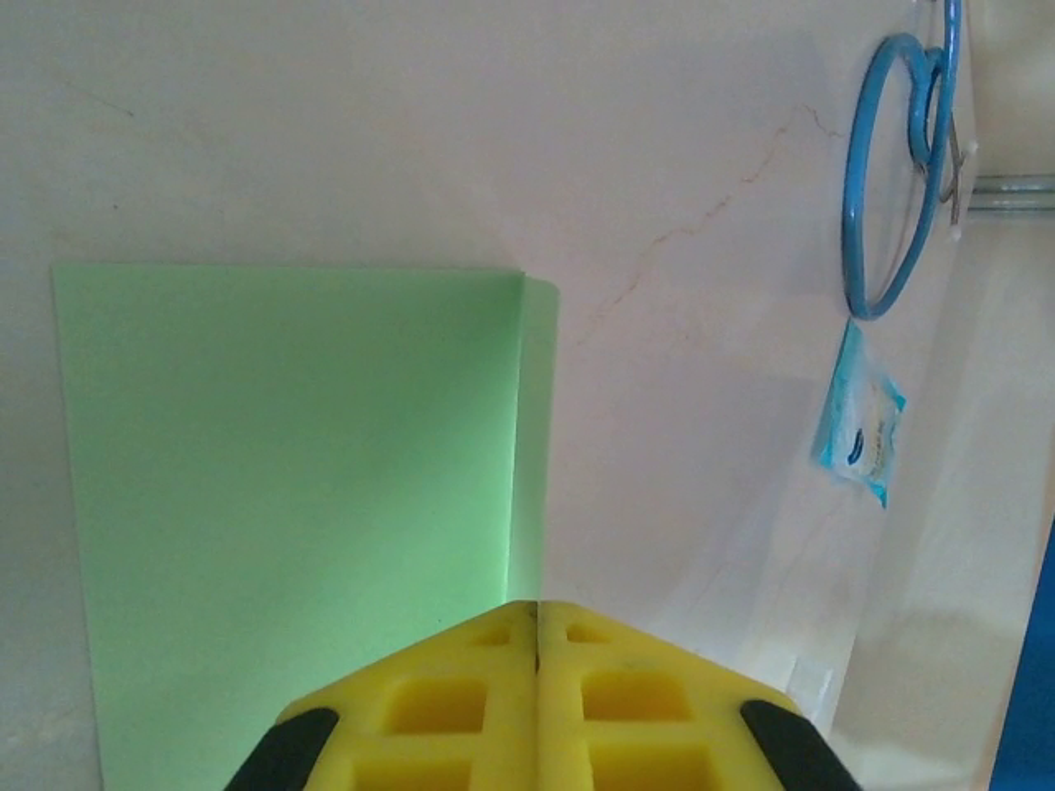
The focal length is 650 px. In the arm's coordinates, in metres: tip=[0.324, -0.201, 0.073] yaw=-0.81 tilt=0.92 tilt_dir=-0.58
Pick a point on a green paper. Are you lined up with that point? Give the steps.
Green paper: at (309, 445)
Where the gripper would land, going straight down: (312, 527)
Gap right in the picture ~ 0.001 m
Gap up in the picture ~ 0.017 m
Picture right, in the arm's axes = (cos(yaw), sin(yaw)) = (cos(-0.81), sin(-0.81)) = (0.689, -0.724)
Picture up, in the arm's axes = (-sin(yaw), cos(yaw)) = (0.724, 0.689)
Move = gap right * picture right + gap up * picture up = 0.001 * (0.689, -0.724) + 0.017 * (0.724, 0.689) = (0.013, 0.011) m
Target = tip + move = (0.324, -0.201) + (0.013, 0.011) = (0.337, -0.190) m
Distance to move = sqrt(0.013**2 + 0.011**2) = 0.017 m
Lined up (within 0.02 m)? 0.017 < 0.02, so yes
